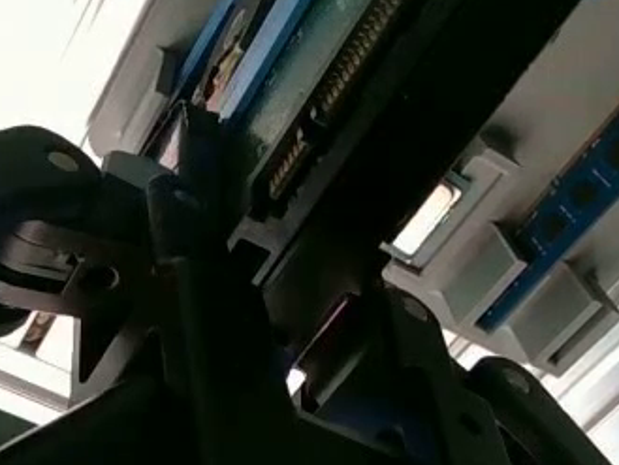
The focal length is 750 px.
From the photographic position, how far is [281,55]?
144 millimetres

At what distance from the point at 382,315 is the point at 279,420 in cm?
4.4

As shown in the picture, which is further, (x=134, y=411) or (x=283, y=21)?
(x=283, y=21)

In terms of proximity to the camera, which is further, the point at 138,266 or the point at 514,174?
the point at 514,174

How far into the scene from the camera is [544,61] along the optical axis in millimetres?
262

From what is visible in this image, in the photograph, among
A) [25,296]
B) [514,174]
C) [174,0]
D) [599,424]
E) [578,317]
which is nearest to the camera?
[25,296]

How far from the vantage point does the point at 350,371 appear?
0.393 ft

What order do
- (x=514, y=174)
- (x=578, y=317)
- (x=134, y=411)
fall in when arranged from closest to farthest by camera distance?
(x=134, y=411)
(x=514, y=174)
(x=578, y=317)

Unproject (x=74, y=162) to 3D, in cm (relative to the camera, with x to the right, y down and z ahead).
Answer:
(-3.4, -1.0, 10.6)

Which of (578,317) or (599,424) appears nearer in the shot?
(578,317)

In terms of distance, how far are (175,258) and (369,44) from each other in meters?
0.040

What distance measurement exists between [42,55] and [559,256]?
7.57 inches

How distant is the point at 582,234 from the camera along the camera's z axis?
26.9 cm

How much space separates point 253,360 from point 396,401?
3.0 cm

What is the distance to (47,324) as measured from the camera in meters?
0.307

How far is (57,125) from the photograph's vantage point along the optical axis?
0.261 metres

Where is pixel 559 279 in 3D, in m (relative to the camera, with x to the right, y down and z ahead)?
(0.096, 0.018, 0.304)

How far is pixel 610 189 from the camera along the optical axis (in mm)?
263

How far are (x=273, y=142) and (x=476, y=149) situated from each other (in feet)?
0.528

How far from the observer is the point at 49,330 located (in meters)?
0.306

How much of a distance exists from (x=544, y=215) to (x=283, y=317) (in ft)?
0.612

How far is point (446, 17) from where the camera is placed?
98 millimetres

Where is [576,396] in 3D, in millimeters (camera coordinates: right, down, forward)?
(119, 74, 354)
